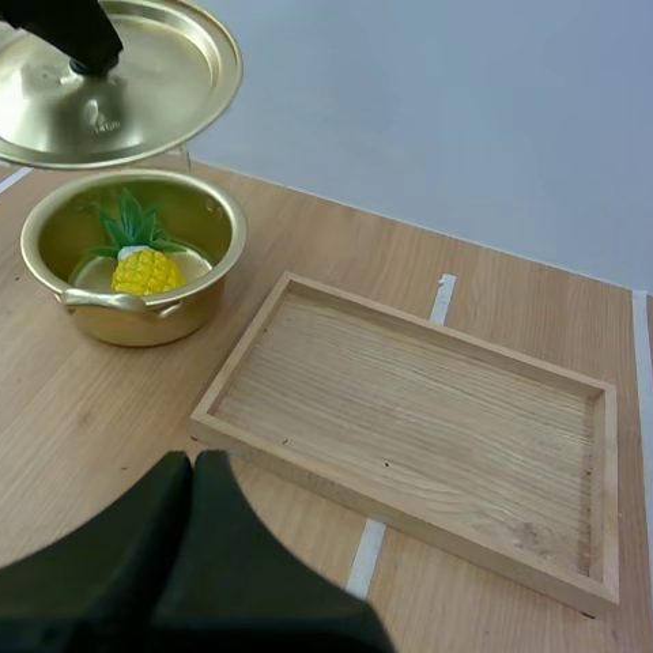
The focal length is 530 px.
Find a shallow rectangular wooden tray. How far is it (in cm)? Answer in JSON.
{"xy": [415, 395], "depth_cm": 38.0}
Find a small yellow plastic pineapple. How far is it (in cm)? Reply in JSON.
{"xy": [146, 270], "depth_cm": 38.3}
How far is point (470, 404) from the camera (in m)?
0.377
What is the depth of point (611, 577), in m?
0.288
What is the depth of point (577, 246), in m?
0.474
